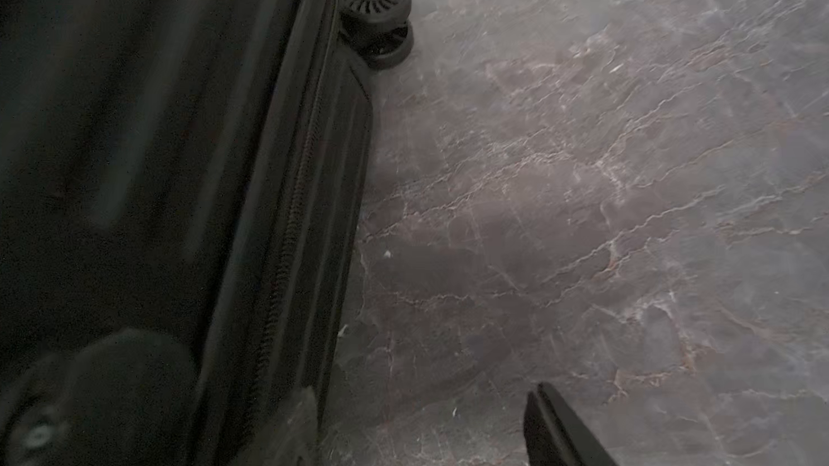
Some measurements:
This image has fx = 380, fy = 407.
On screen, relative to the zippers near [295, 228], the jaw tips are lower.
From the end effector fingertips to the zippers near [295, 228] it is 10 centimetres.
